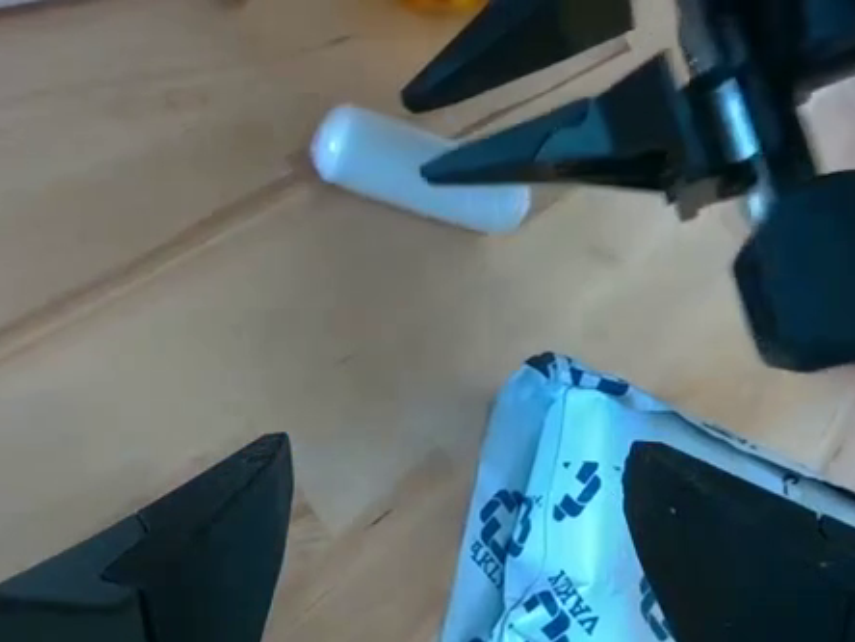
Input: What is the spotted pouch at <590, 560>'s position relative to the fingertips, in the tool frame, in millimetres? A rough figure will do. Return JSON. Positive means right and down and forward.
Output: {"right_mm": 47, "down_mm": 69, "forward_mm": 61}
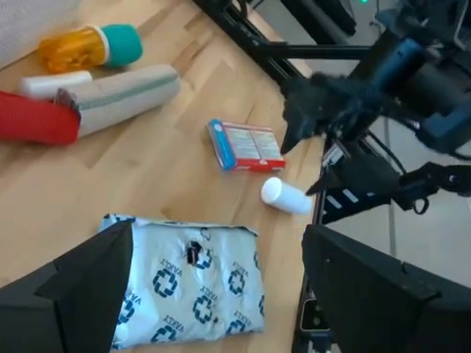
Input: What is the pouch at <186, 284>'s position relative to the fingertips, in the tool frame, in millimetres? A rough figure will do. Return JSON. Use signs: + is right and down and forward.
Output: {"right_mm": -13, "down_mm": 148, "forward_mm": 162}
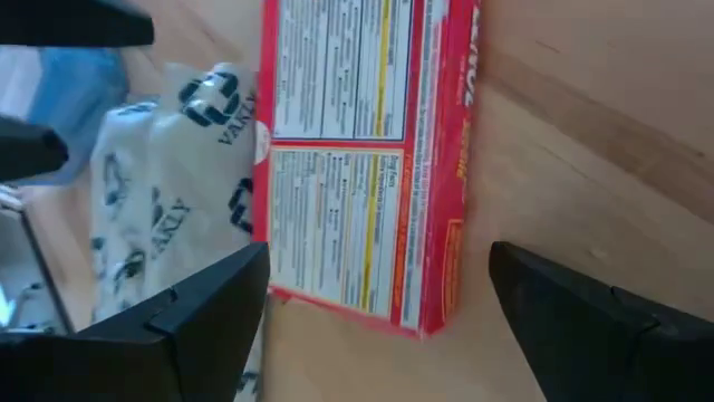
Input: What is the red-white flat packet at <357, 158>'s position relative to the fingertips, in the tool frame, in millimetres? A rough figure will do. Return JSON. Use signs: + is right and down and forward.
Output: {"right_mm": -10, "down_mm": -28, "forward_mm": 17}
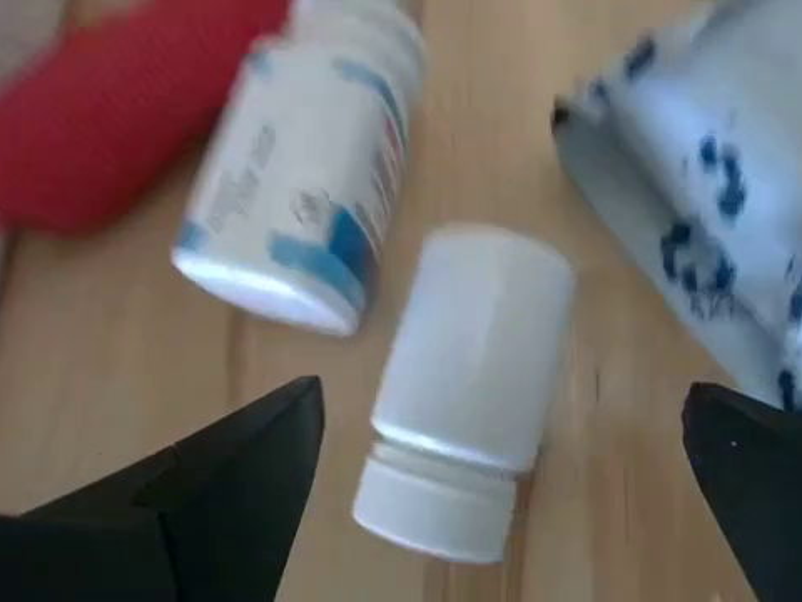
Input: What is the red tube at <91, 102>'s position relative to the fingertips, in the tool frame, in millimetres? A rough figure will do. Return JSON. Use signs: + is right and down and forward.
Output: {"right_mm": -115, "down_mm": -58, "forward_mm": 68}
